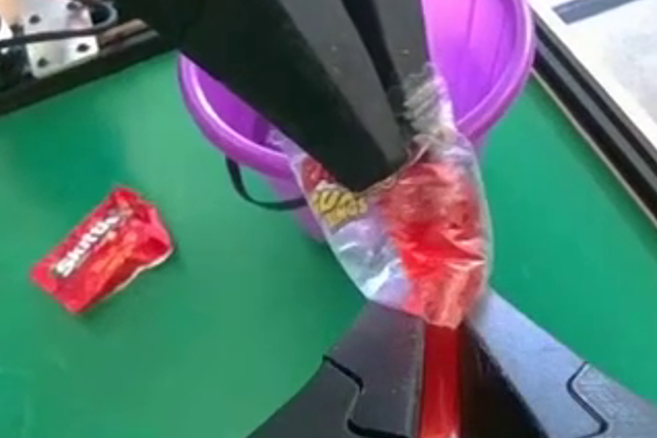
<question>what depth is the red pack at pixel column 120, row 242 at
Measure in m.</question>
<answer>0.411 metres</answer>
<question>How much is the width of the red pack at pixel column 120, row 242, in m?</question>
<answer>0.075 metres</answer>
